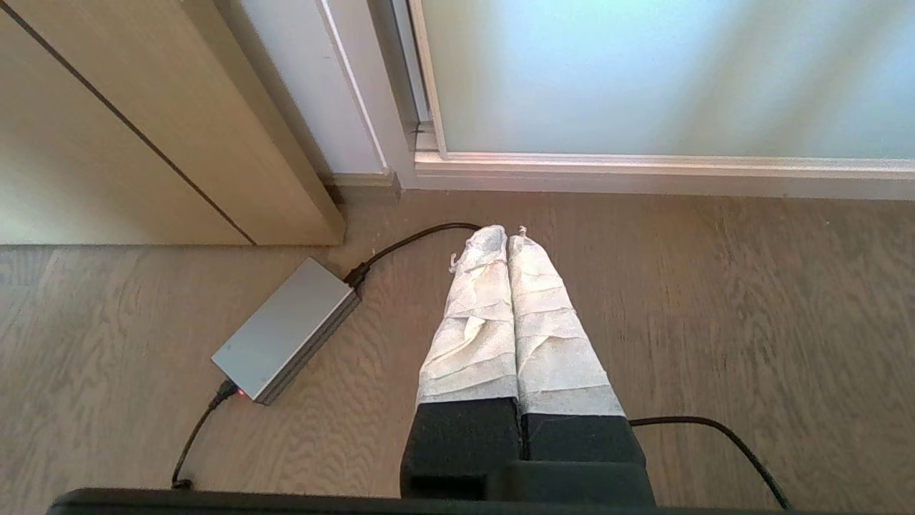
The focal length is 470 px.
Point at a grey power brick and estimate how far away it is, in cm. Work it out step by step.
Location: (286, 328)
Edge pixels: (236, 386), (335, 276)
Apparent span = √((335 - 236)² + (386 - 276)²) = 148 px
Physical span ≈ 21.8 cm
Distance from the camera = focal length · physical span / apparent span = 470 · 21.8 / 148 = 69.2 cm
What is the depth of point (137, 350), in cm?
78.9
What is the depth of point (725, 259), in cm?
77.4
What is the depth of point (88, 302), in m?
0.834
